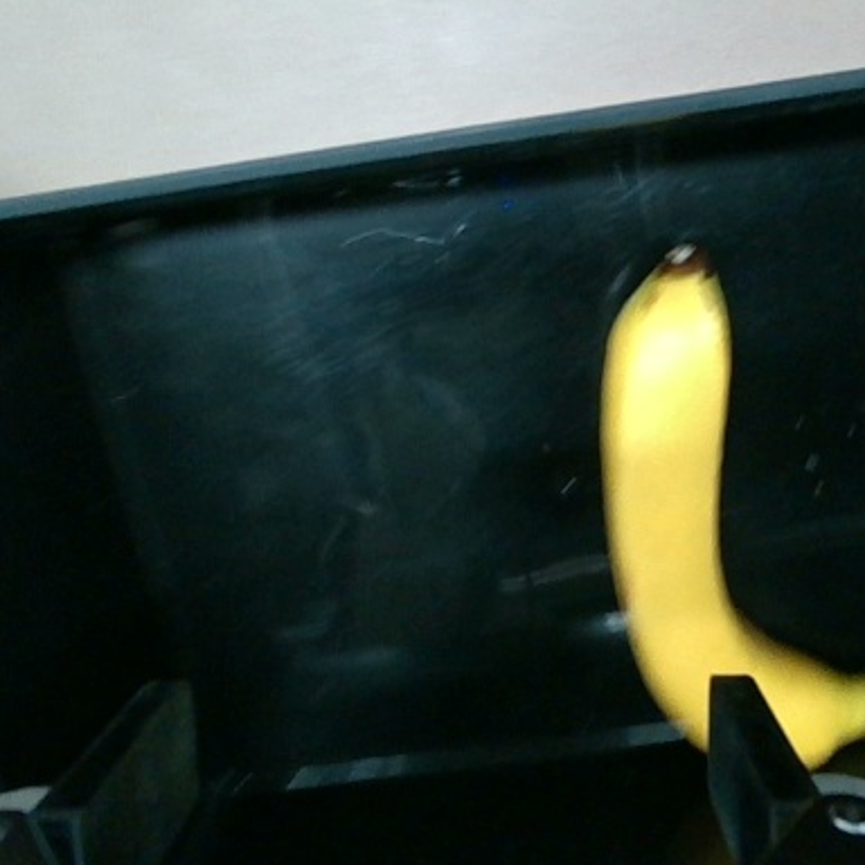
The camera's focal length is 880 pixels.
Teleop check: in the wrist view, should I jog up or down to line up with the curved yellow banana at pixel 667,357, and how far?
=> up: 2.3 in
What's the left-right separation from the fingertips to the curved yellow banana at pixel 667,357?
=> right: 2.2 in
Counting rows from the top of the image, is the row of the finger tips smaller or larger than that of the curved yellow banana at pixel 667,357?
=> larger
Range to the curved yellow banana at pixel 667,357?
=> about 10.1 in
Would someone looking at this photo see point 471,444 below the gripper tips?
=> no
